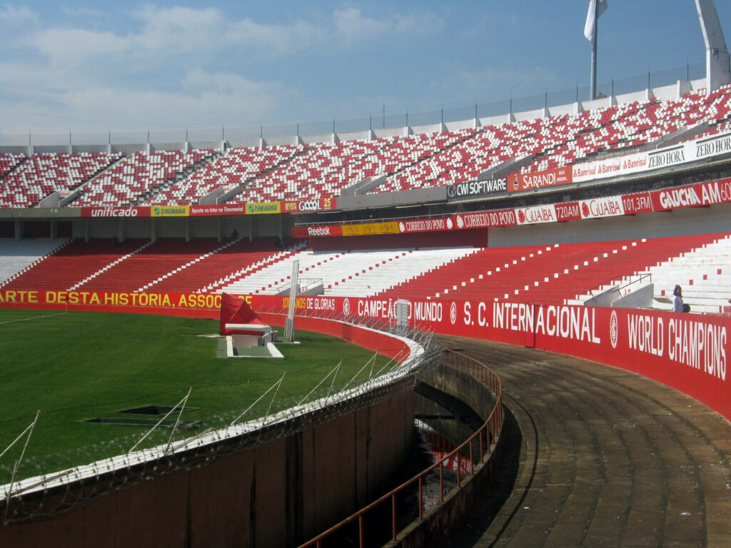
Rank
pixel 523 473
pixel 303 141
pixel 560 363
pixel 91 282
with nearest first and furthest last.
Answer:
pixel 523 473 < pixel 560 363 < pixel 91 282 < pixel 303 141

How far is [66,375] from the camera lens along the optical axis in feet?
47.2

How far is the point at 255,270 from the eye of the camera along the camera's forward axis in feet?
165

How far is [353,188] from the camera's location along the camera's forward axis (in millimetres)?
51344

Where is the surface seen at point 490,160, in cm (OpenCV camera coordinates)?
(864, -785, 4831)

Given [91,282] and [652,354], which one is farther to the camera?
[91,282]

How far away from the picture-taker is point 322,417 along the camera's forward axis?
10.9 m

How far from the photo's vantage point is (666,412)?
1512 cm

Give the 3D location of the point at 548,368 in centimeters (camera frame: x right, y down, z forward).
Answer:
(577, 298, 2194)

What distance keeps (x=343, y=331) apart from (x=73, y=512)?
897 inches

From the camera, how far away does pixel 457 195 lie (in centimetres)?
4300

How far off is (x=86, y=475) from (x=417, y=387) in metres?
18.9

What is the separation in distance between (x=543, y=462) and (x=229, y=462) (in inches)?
235

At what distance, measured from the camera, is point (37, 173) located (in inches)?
2440

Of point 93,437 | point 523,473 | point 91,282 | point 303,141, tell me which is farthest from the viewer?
point 303,141

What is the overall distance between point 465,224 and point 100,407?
33.5 m

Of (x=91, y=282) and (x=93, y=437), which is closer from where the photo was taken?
(x=93, y=437)

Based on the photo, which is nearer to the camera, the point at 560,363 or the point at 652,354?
the point at 652,354

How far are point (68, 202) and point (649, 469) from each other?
5663 cm

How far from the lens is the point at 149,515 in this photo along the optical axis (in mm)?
7406

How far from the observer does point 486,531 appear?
9383 mm

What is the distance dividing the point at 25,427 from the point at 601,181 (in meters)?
31.4

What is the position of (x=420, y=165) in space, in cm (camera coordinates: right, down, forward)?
(412, -816, 5256)
